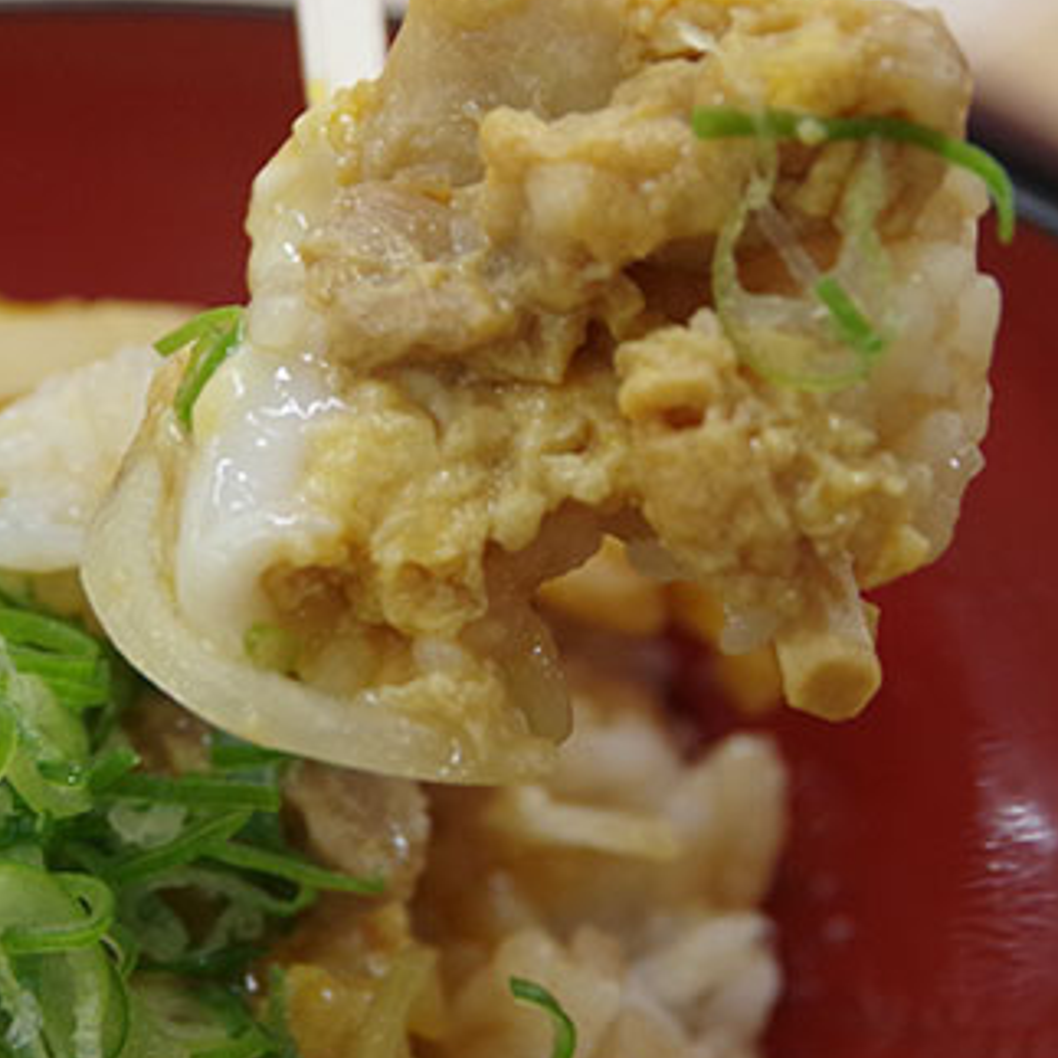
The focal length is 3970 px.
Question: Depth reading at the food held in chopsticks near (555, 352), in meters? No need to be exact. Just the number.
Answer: 0.19

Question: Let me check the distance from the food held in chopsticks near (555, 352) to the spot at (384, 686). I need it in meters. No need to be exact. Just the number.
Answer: 0.02

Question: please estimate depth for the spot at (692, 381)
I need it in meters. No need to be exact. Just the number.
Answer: 0.19

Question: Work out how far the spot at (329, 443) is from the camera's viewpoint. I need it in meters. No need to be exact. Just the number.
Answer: 0.19

